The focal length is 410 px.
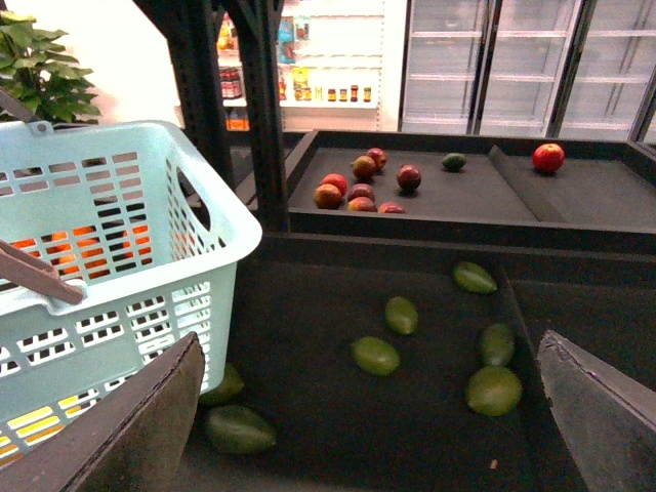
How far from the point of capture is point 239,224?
30.0 cm

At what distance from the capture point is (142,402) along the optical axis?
0.247 ft

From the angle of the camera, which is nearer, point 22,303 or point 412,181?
point 22,303

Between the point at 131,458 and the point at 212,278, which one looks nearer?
the point at 131,458

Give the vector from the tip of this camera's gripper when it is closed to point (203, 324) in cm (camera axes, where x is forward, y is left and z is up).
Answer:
(23.8, 11.2, -3.9)

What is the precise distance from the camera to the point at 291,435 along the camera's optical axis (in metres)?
0.532

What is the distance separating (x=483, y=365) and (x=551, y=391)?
1.994ft

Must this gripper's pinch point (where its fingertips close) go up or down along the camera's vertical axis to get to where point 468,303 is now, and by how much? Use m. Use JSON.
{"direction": "down", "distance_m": 0.080}

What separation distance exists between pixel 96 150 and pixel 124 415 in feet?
1.466

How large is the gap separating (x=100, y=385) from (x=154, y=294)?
4.17 inches

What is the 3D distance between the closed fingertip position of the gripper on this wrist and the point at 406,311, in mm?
639

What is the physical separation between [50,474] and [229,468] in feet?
1.555

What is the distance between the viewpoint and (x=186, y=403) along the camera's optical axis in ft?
0.295

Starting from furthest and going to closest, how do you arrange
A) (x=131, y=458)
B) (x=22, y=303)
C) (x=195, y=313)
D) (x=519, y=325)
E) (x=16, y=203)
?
(x=519, y=325)
(x=16, y=203)
(x=195, y=313)
(x=22, y=303)
(x=131, y=458)

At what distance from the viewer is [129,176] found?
1.492 feet

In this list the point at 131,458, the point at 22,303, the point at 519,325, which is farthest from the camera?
the point at 519,325

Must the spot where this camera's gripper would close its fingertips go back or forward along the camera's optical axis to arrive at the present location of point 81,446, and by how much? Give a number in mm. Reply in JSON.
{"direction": "back", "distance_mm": 35}

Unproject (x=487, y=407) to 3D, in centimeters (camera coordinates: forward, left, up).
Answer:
(55.4, -21.7, -21.4)

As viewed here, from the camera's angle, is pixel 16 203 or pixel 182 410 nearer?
pixel 182 410

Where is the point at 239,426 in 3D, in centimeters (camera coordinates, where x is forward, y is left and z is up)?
(47.2, 10.4, -20.4)

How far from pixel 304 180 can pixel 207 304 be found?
2.472 ft

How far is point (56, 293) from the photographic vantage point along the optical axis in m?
0.215

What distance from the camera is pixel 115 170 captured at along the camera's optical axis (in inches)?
17.71

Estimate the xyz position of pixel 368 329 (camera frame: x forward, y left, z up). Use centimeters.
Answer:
(72.0, -7.0, -13.9)

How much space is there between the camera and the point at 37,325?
227 mm

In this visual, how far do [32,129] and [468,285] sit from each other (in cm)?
72.3

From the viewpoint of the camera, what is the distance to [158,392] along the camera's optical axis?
0.080 metres
